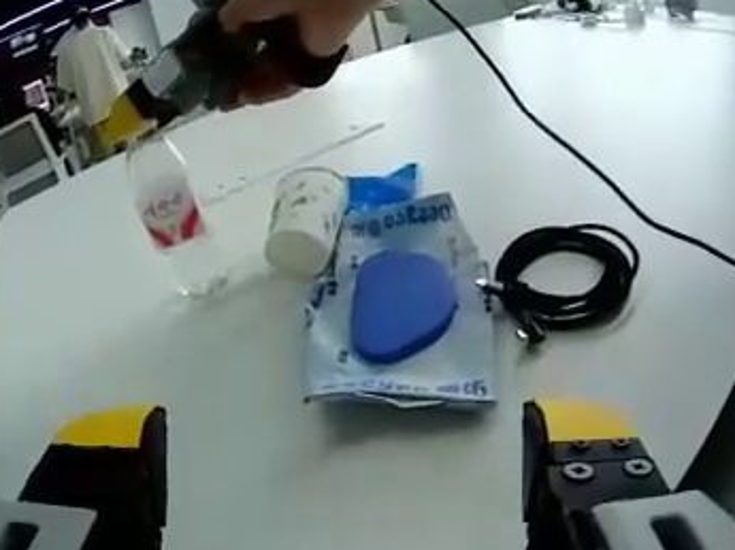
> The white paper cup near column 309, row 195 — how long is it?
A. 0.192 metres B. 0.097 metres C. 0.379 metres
B.
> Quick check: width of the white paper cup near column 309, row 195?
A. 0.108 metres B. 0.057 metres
B.
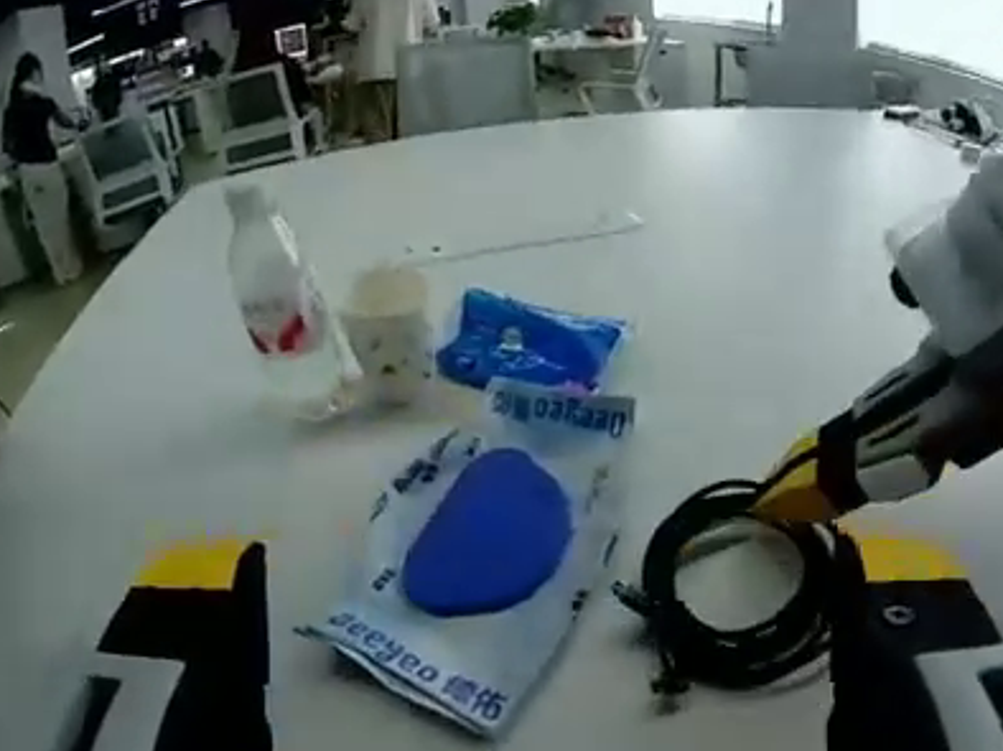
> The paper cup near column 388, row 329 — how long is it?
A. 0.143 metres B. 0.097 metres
B.
